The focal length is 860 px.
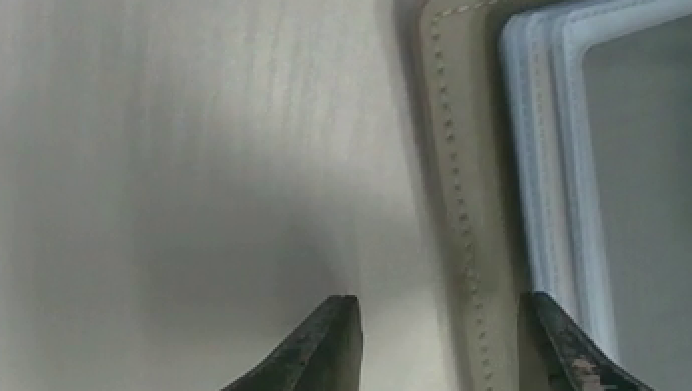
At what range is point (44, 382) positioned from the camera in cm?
13.6

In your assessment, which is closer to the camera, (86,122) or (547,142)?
(86,122)

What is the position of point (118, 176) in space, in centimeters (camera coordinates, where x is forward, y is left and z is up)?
(13.3, 3.3, 0.3)

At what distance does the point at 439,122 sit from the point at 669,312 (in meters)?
0.064

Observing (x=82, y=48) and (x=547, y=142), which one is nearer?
(x=82, y=48)

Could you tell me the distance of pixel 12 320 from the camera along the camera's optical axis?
0.133 metres

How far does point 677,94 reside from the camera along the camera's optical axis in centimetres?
15.8

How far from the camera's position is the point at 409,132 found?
0.488 ft

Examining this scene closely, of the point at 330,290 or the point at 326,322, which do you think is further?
the point at 330,290

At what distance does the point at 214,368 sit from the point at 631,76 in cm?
8.9

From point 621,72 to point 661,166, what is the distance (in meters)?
0.021

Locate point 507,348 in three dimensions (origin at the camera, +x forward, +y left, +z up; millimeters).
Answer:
(166, -32, -30)

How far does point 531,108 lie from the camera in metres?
0.149

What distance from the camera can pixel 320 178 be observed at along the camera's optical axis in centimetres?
14.5

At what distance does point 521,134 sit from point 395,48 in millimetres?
27

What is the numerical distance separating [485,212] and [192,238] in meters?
0.053

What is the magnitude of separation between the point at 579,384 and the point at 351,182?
0.061 metres

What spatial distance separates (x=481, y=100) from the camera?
0.152 m

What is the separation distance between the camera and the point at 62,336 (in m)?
0.136

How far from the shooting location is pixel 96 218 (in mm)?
134

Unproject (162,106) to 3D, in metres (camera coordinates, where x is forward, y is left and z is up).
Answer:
(0.133, 0.027, 0.013)
